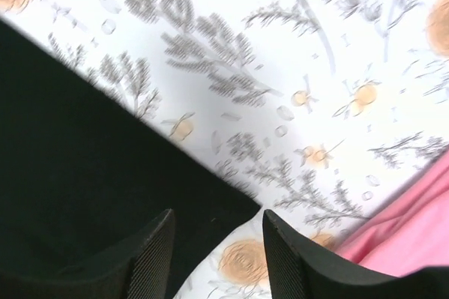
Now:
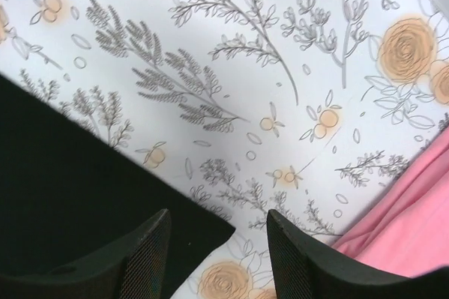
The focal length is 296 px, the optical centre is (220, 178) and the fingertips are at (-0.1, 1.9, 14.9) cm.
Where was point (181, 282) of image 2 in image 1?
[202, 258]
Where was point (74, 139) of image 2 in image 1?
[100, 108]
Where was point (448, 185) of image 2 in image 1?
out of view
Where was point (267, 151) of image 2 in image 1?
[298, 127]
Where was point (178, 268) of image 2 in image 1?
[199, 245]
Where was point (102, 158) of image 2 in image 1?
[127, 129]
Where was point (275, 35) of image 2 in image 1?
[315, 1]
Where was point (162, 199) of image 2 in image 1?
[186, 174]
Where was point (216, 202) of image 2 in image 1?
[242, 178]
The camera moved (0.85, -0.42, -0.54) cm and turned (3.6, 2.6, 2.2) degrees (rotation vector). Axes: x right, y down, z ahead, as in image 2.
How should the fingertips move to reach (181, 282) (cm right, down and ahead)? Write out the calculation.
Match in image 1: (202, 258)
Lens distortion: small
Corrected for the turn = (202, 258) rotated by (-3.6, -2.6, -2.2) degrees = (192, 280)
Parallax in x = 192 − 181 = 11 px
Pixels from centre = 192 − 220 = -28 px
Depth = (focal length × move right − pixels from centre × move ahead) ÷ parallax = (296 × 0.85 − (-28) × (-0.54)) ÷ 11 = (251.6 − 15.12) ÷ 11 = 236.48 ÷ 11 = 21.5 cm
Right of the camera = (x − centre x) × depth ÷ focal length = (181 − 220) × 21.5 ÷ 296 = -2.8 cm
Down from the camera = (y − centre y) × depth ÷ focal length = (282 − 178) × 21.5 ÷ 296 = 7.6 cm
Offset = (right, down, depth) − fingertips = (-2.8, 7.6, 21.5) − (-0.1, 1.9, 14.9) = (-2.7, 5.7, 6.6) cm
Between the fingers? no
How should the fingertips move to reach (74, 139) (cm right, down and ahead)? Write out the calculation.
Match in image 1: (100, 108)
Lens distortion: small
Corrected for the turn = (100, 108) rotated by (-3.6, -2.6, -2.2) degrees = (83, 131)
Parallax in x = 83 − 74 = 9 px, too small to triangulate
Estimated depth ≈ 17.9 cm
Right of the camera = (x − centre x) × depth ÷ focal length = (74 − 220) × 17.9 ÷ 296 = -8.8 cm
Down from the camera = (y − centre y) × depth ÷ focal length = (139 − 178) × 17.9 ÷ 296 = -2.4 cm
Offset = (right, down, depth) − fingertips = (-8.8, -2.4, 17.9) − (-0.1, 1.9, 14.9) = (-8.7, -4.3, 3.0) cm
Between the fingers? no
